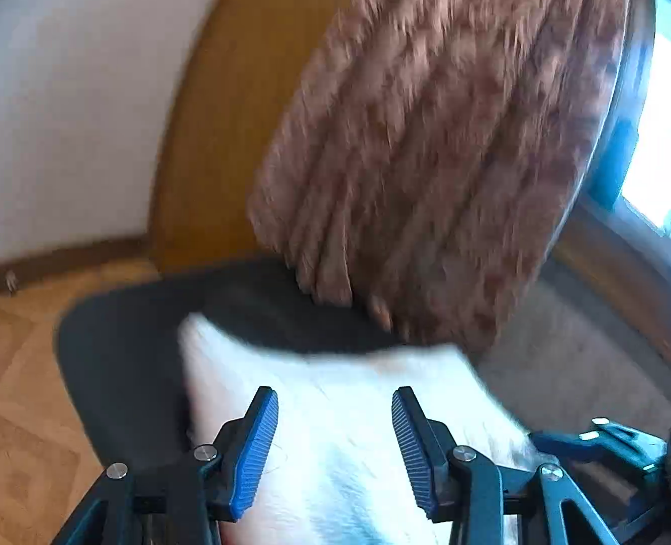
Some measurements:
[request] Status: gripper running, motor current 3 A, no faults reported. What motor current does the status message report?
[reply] 3 A
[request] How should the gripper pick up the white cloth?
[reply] Pinch a raised fold gently, then lift.
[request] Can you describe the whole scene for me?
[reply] A gripper with two blue-padded jaws is poised over a white cloth lying on a dark surface. Behind it hangs a fuzzy brown fabric in loose folds, with a curved wooden panel and a pale wall to the left. Patterned wooden flooring shows at the left, and bright light comes in at the upper right.
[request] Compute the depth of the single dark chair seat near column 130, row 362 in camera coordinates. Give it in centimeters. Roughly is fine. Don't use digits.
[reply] thirty-three centimetres
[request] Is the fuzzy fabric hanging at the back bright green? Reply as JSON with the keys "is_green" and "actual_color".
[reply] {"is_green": false, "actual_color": "brown"}
